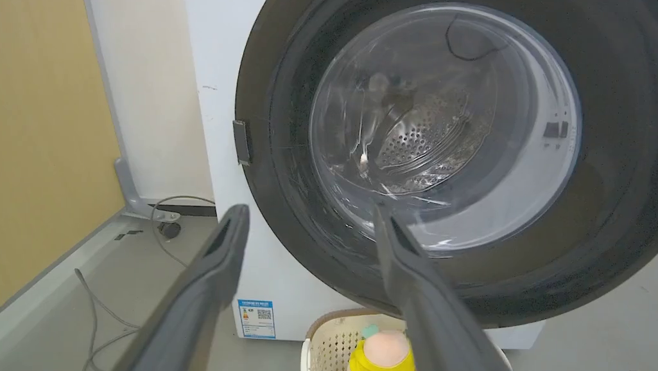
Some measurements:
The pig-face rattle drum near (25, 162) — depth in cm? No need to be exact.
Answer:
Not in the image
